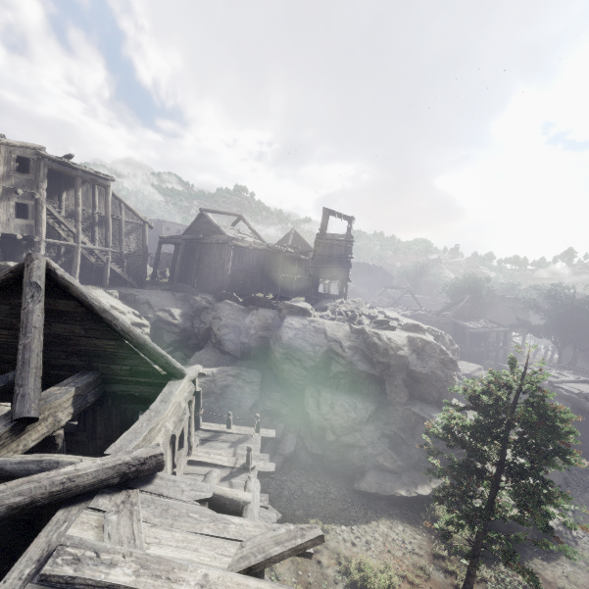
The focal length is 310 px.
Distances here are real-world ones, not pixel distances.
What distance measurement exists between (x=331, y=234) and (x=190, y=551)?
26.4 metres

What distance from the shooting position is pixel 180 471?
9456 mm

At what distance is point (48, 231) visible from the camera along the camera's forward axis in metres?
23.1

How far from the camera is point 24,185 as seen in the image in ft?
65.5

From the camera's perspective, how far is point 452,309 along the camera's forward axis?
2138 inches

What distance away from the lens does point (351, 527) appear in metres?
11.8

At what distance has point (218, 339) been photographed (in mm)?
22918

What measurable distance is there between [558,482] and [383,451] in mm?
10608

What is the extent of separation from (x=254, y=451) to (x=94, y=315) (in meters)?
7.27

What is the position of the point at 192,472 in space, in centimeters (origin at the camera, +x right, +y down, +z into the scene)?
(-321, 564, 974)

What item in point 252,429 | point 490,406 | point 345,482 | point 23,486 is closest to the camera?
point 23,486

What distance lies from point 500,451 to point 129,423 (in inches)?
478

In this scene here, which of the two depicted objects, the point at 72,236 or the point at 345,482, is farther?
the point at 72,236

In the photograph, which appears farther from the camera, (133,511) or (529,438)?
(529,438)

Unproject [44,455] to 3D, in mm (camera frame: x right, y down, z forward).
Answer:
(-4128, 2669, 5112)

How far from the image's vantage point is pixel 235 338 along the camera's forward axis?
75.2ft

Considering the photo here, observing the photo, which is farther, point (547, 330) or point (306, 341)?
point (547, 330)

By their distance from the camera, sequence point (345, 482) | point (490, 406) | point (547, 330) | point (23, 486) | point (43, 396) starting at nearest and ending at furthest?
point (23, 486) < point (43, 396) < point (490, 406) < point (345, 482) < point (547, 330)

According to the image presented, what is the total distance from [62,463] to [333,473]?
1277cm

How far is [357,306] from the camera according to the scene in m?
24.7

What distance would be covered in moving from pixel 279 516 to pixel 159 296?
71.1ft

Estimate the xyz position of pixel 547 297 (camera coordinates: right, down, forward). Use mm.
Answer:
(33327, 507, 41400)

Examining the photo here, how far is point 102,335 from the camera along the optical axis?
9198 mm
